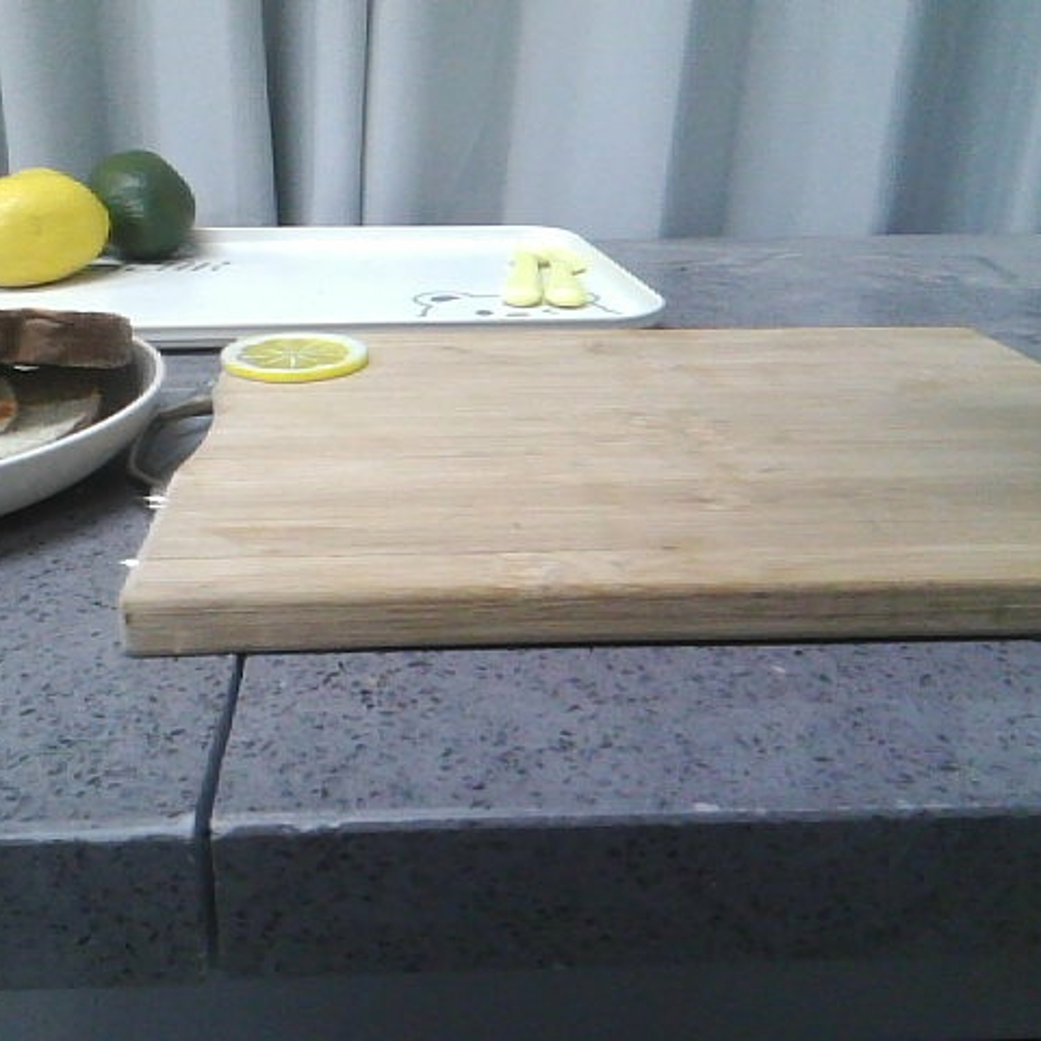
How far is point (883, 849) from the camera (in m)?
0.212
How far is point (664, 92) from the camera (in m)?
0.773
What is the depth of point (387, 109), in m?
0.759
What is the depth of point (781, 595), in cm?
25.8
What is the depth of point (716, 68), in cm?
81.5
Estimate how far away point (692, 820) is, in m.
0.209
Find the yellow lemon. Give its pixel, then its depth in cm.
(20, 228), 58.5 cm
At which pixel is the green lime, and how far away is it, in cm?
(152, 207), 65.2 cm
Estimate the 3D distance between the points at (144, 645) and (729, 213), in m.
0.750
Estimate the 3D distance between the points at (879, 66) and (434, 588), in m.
0.697
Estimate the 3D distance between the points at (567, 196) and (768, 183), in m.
0.168
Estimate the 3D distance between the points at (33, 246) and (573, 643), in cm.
45.6
